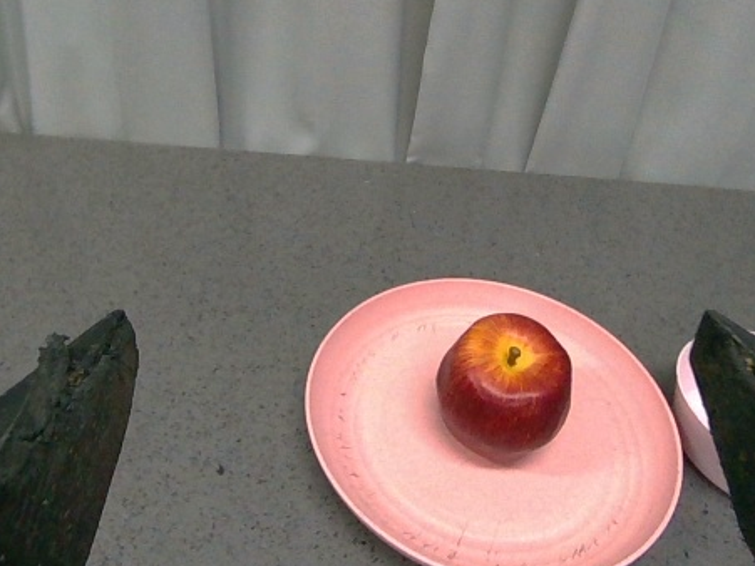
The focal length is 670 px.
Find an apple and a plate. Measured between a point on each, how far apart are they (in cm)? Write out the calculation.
Apple: pixel (504, 377), depth ~ 37.3 cm
Plate: pixel (556, 519), depth ~ 37.8 cm
Difference in the image plane ~ 8.9 cm
Depth difference = 37.8 - 37.3 = 0.5 cm
Straight-line distance = sqrt(difference in the image plane**2 + depth difference**2) = sqrt(8.9**2 + 0.5**2) = 8.9 cm
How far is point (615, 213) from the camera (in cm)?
65.9
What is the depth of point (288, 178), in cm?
68.3
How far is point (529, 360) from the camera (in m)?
0.382
